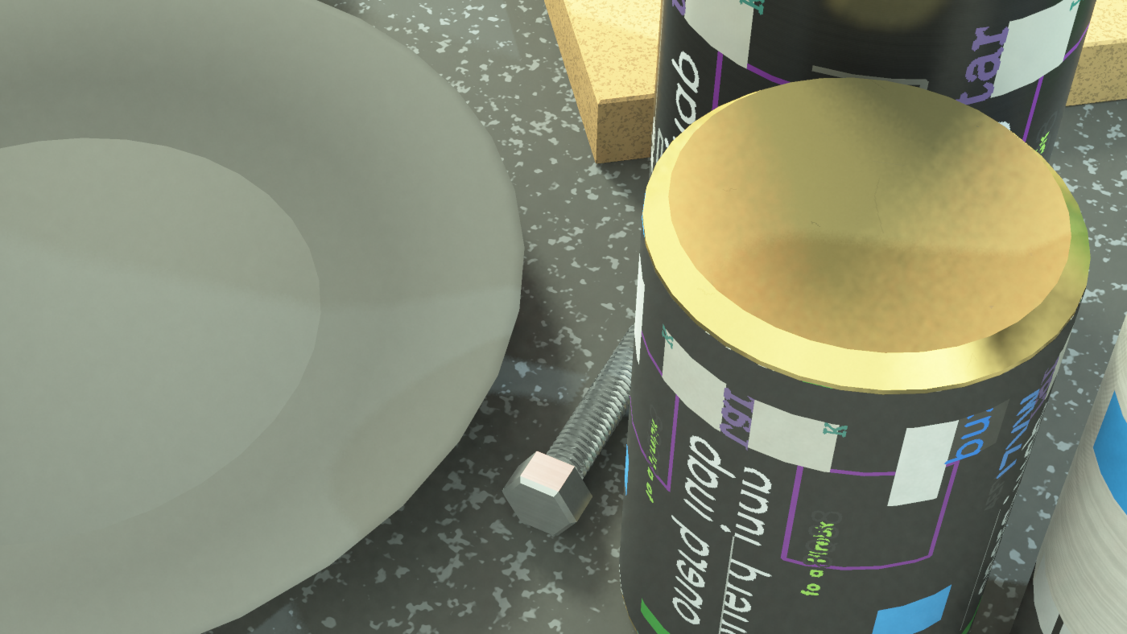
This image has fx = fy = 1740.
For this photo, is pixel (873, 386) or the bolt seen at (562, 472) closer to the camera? Pixel (873, 386)
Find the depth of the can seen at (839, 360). Roughly 10in
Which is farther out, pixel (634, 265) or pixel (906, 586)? Pixel (634, 265)
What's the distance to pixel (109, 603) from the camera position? Roughly 13in
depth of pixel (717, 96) Roughly 14in
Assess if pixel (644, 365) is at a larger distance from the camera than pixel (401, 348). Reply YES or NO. NO
